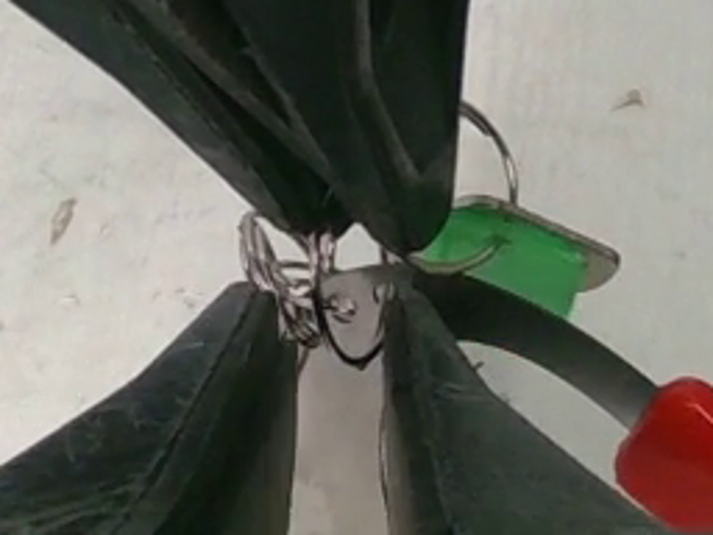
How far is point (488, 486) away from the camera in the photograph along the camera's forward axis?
0.280 ft

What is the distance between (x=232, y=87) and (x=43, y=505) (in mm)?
42

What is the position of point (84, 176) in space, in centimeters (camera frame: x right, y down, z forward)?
(-6.0, -2.0, 26.8)

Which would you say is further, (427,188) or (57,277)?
(57,277)

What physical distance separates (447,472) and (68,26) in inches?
2.03

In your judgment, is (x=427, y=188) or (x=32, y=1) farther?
(x=427, y=188)

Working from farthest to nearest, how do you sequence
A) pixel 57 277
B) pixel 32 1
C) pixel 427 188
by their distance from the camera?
pixel 57 277 > pixel 427 188 > pixel 32 1

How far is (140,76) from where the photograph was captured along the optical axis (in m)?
0.111

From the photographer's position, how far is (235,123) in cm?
11.7

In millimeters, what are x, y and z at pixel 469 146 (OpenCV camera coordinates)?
(24, -26, 253)

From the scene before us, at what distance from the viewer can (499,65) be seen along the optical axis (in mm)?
259

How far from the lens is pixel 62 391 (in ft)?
0.817

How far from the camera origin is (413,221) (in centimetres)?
13.1

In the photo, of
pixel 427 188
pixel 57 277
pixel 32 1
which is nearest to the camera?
pixel 32 1

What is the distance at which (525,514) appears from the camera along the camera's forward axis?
0.080 m

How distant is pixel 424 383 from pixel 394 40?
0.031 metres

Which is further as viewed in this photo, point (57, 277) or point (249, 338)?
point (57, 277)

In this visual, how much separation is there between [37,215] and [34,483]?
0.618 feet

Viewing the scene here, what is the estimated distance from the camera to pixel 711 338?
0.748ft

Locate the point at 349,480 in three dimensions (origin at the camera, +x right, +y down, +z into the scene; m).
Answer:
(-0.001, 0.040, 0.231)

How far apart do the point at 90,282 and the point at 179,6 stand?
0.169 metres

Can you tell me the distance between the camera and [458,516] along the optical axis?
0.260ft

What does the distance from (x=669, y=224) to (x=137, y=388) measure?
155 millimetres
